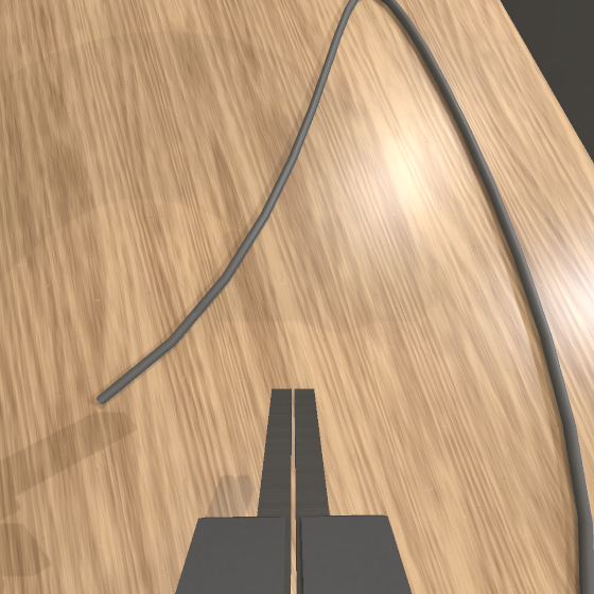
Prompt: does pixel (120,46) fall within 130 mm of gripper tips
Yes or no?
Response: no

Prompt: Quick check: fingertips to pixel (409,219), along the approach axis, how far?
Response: 99 mm

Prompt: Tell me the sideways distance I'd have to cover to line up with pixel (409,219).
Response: 72 mm right

